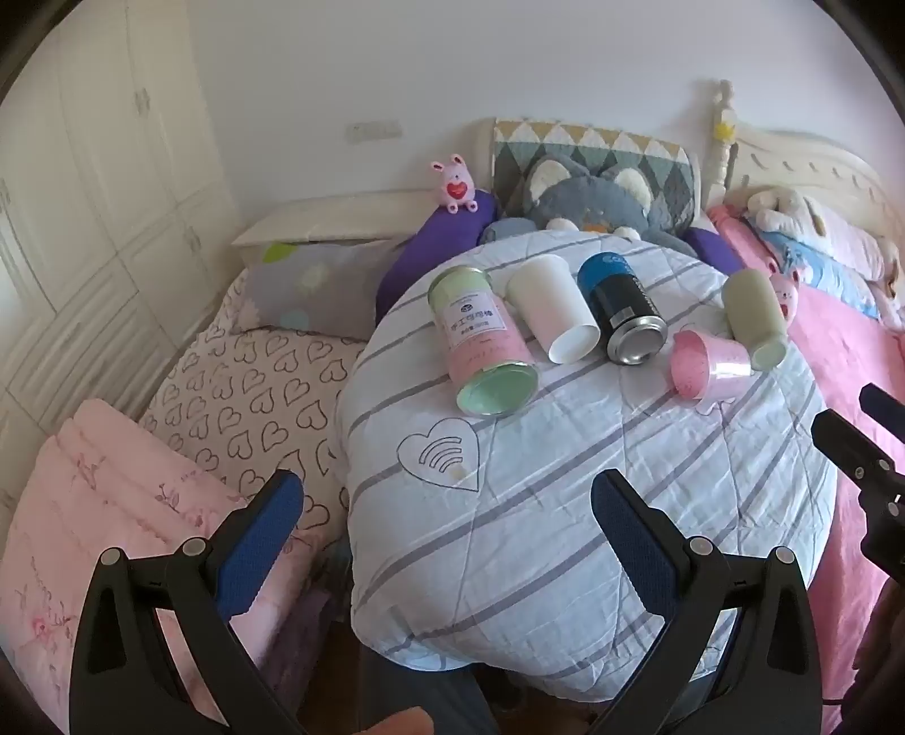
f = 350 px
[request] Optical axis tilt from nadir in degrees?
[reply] approx. 42 degrees
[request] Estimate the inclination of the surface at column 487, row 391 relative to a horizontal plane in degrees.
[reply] approx. 87 degrees
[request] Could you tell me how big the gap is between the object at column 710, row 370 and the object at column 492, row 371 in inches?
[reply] approx. 5.3 inches
